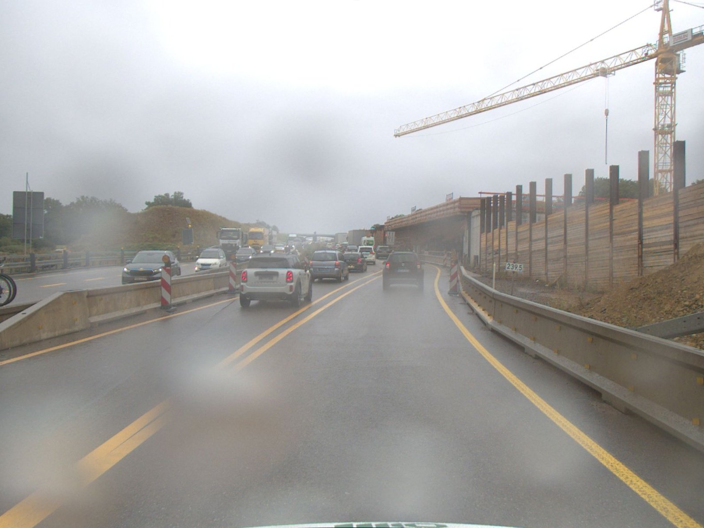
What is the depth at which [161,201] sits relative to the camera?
64.8 ft

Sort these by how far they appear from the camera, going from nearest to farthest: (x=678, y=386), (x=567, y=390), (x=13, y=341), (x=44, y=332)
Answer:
(x=678, y=386) < (x=567, y=390) < (x=13, y=341) < (x=44, y=332)

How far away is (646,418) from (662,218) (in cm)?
2573

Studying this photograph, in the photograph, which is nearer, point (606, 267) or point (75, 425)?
point (75, 425)

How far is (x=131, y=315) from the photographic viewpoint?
17601 mm

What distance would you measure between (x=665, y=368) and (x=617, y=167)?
101 feet

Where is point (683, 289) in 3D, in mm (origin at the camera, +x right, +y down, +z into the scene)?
(7295, 528, 15613)

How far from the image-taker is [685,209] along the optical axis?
28.5 metres

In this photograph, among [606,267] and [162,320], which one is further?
[606,267]

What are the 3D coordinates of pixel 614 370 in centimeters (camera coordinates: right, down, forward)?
(307, 119, 833)

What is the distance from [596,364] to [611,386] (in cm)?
92

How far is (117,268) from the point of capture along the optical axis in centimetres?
1957

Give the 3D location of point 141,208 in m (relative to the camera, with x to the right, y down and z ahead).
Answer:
(-5.82, -1.47, 19.62)

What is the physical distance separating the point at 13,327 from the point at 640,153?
1136 inches

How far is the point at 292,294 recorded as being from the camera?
2056 cm

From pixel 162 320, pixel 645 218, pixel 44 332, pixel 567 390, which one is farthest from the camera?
pixel 645 218

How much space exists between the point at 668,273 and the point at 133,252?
1393 centimetres

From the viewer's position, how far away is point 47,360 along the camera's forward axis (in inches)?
426

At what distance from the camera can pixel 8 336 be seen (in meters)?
11.2

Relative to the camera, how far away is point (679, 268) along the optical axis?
1692 cm

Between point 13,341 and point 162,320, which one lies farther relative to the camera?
point 162,320

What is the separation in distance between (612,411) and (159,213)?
589 inches

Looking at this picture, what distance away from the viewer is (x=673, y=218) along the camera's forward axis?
96.5ft
